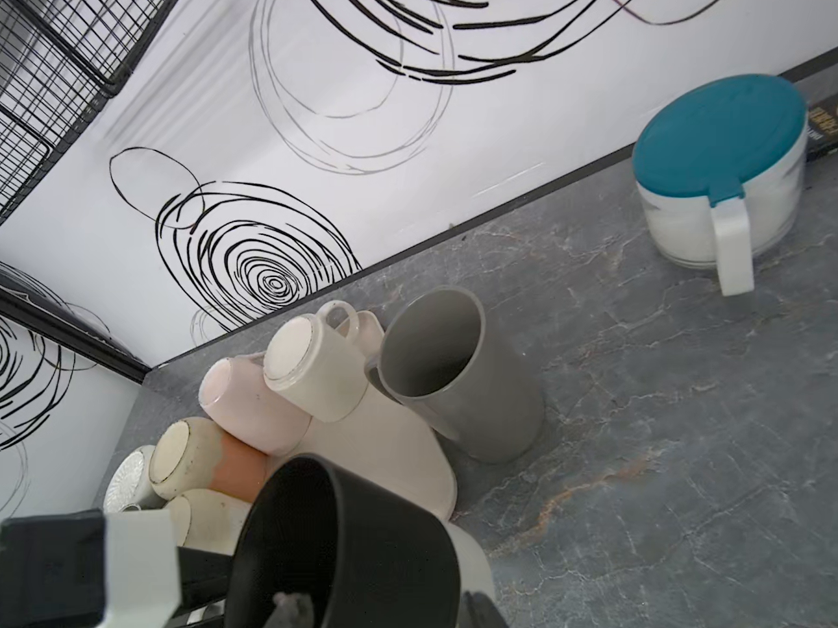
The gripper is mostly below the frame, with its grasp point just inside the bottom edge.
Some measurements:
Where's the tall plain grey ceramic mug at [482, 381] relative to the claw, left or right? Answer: right
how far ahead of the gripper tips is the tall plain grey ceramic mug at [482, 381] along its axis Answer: about 17.1 cm
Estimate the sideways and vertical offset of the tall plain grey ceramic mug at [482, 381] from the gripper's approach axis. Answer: right by 6.3 cm / down by 3.9 cm
